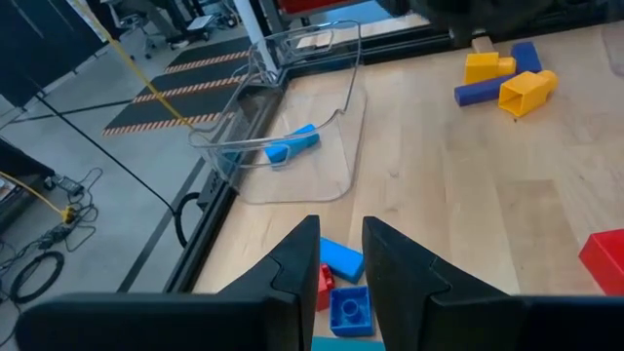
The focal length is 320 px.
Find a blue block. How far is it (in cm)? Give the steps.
Pixel: (343, 258)
Edge pixels: (333, 273), (345, 246)
Apparent size = sqrt((345 - 333)^2 + (273 - 246)^2) = 30 px
Physical size ≈ 2.7 cm
Distance from the camera = focal length * physical size / apparent size = 320 * 2.7 / 30 = 28.8 cm
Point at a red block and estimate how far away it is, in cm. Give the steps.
Pixel: (601, 254)
Edge pixels: (601, 232), (601, 287)
Apparent size = 287 - 232 = 55 px
Physical size ≈ 3.9 cm
Distance from the camera = focal length * physical size / apparent size = 320 * 3.9 / 55 = 22.7 cm
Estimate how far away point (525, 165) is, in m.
0.313
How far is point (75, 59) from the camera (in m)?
4.134
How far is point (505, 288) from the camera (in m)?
0.243
